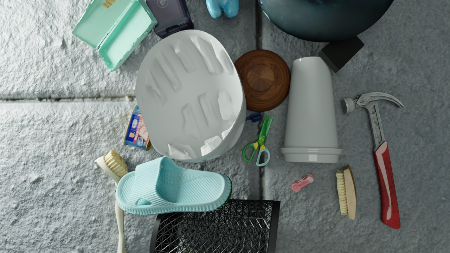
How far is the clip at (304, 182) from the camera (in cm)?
75.1
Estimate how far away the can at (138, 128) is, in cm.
77.0
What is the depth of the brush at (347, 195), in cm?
73.7
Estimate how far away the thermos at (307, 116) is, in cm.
70.6
